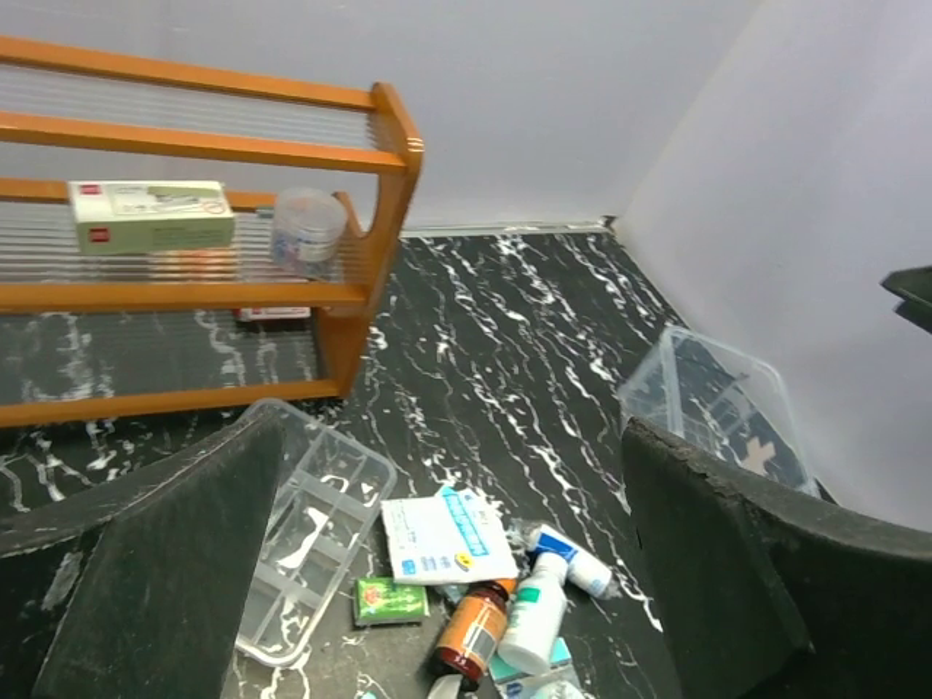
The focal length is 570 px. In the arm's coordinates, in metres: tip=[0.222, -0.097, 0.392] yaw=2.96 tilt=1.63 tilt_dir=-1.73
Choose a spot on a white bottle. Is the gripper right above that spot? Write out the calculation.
White bottle: pixel (536, 612)
Where the gripper would land: below the picture
Error right in the picture: about 0.197 m
Error up in the picture: about 0.087 m
Picture right, in the arm's axes = (cos(yaw), sin(yaw)) = (cos(2.96), sin(2.96)) = (-0.984, 0.181)
Picture up, in the arm's axes = (-sin(yaw), cos(yaw)) = (-0.181, -0.984)
Move = error right * picture right + error up * picture up = 0.197 * (-0.984, 0.181) + 0.087 * (-0.181, -0.984) = (-0.210, -0.050) m
Goal = tip + move = (0.222, -0.097) + (-0.210, -0.050) = (0.012, -0.147) m
Length of the move = sqrt((-0.210)^2 + (-0.050)^2) = 0.216 m
Lined up (within 0.02 m)? 0.216 >= 0.02, so no
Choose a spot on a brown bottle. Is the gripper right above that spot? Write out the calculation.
Brown bottle: pixel (474, 635)
Where the gripper would land: below the picture
Error right in the picture: about 0.139 m
Error up in the picture: about 0.061 m
Picture right, in the arm's axes = (cos(yaw), sin(yaw)) = (cos(2.96), sin(2.96)) = (-0.984, 0.181)
Picture up, in the arm's axes = (-sin(yaw), cos(yaw)) = (-0.181, -0.984)
Move = error right * picture right + error up * picture up = 0.139 * (-0.984, 0.181) + 0.061 * (-0.181, -0.984) = (-0.148, -0.035) m
Goal = tip + move = (0.222, -0.097) + (-0.148, -0.035) = (0.074, -0.132) m
Length of the move = sqrt((-0.148)^2 + (-0.035)^2) = 0.152 m
Lined up (within 0.02 m)? 0.152 >= 0.02, so no
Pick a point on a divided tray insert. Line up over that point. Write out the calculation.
Divided tray insert: pixel (315, 532)
Where the gripper would land: below the picture
Error right in the picture: about 0.005 m
Error up in the picture: about 0.146 m
Picture right, in the arm's axes = (cos(yaw), sin(yaw)) = (cos(2.96), sin(2.96)) = (-0.984, 0.181)
Picture up, in the arm's axes = (-sin(yaw), cos(yaw)) = (-0.181, -0.984)
Move = error right * picture right + error up * picture up = 0.005 * (-0.984, 0.181) + 0.146 * (-0.181, -0.984) = (-0.031, -0.143) m
Goal = tip + move = (0.222, -0.097) + (-0.031, -0.143) = (0.191, -0.240) m
Length of the move = sqrt((-0.031)^2 + (-0.143)^2) = 0.146 m
Lined up before the move (within 0.02 m)? 0.146 >= 0.02, so no
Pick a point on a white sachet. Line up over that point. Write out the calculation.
White sachet: pixel (444, 536)
Where the gripper would land: below the picture
Error right in the picture: about 0.116 m
Error up in the picture: about 0.147 m
Picture right, in the arm's axes = (cos(yaw), sin(yaw)) = (cos(2.96), sin(2.96)) = (-0.984, 0.181)
Picture up, in the arm's axes = (-sin(yaw), cos(yaw)) = (-0.181, -0.984)
Move = error right * picture right + error up * picture up = 0.116 * (-0.984, 0.181) + 0.147 * (-0.181, -0.984) = (-0.141, -0.124) m
Goal = tip + move = (0.222, -0.097) + (-0.141, -0.124) = (0.081, -0.221) m
Length of the move = sqrt((-0.141)^2 + (-0.124)^2) = 0.188 m
Lined up before the move (within 0.02 m)? 0.188 >= 0.02, so no
